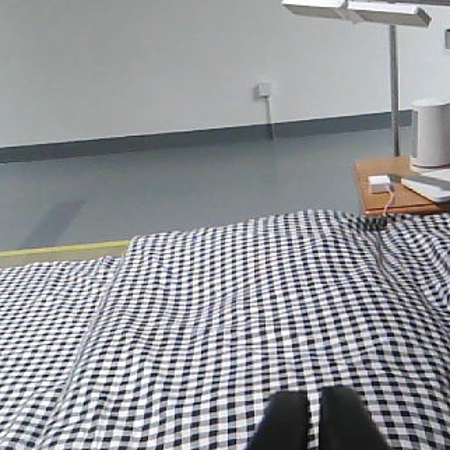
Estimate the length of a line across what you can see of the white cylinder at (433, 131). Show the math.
True size ≈ 18.4 cm
Edge pixels: (433, 98), (433, 167)
Size in pixels = 167 - 98 = 69 px
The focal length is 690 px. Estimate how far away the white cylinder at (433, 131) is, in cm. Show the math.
Depth = focal length · true size / size in pixels = 690 · 18.4 / 69 = 184.0 cm
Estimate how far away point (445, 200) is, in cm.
168.0
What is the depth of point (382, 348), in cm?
89.4
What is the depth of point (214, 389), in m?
0.849
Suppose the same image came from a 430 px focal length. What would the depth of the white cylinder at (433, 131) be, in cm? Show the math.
Depth = focal length · true size / size in pixels = 430 · 18.4 / 69 = 114.7 cm
